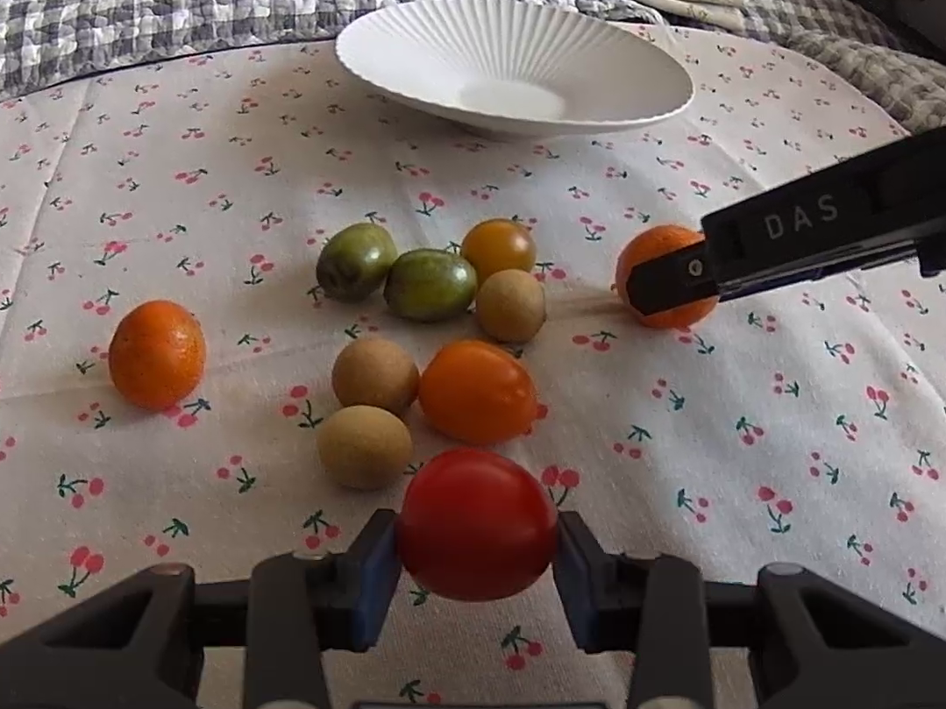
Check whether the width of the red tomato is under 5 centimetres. Yes.
